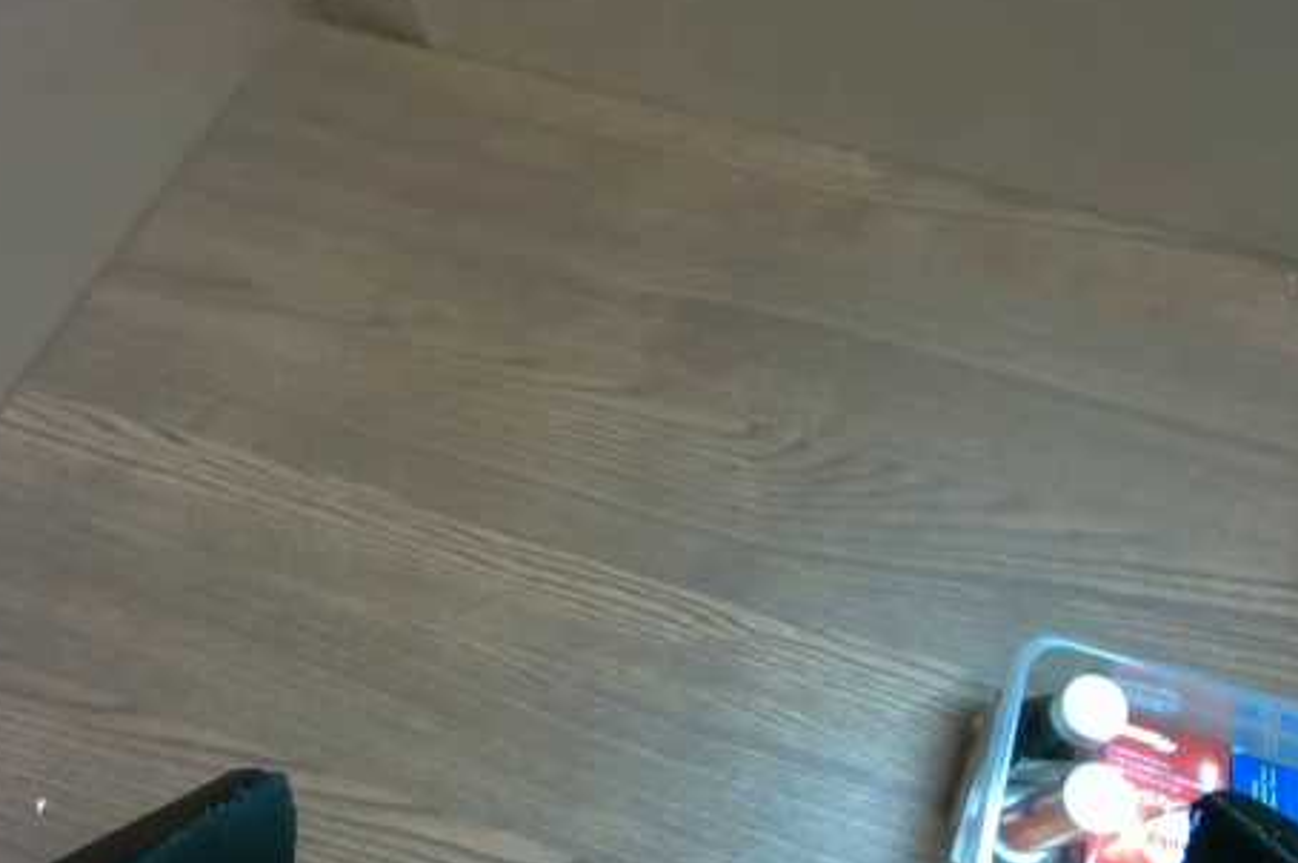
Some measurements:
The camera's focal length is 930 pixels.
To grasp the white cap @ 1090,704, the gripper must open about 0.034 m.
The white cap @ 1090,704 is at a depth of 0.422 m.
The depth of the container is 0.466 m.
